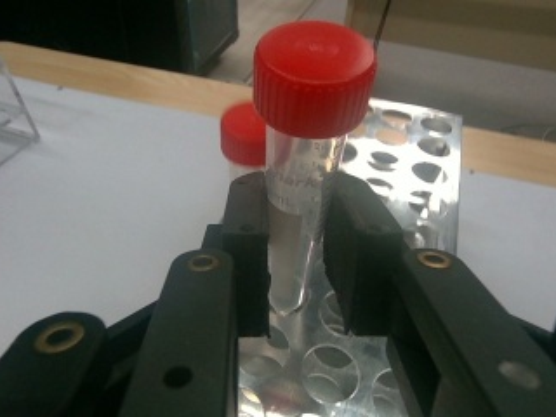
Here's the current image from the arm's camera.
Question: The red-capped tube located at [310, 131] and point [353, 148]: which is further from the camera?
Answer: point [353, 148]

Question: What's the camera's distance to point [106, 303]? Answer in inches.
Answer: 9

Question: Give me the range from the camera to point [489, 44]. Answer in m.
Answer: 1.25

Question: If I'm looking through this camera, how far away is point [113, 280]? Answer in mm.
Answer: 228

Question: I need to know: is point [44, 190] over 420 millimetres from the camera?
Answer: No.

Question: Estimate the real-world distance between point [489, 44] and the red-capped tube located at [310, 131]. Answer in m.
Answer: 1.47

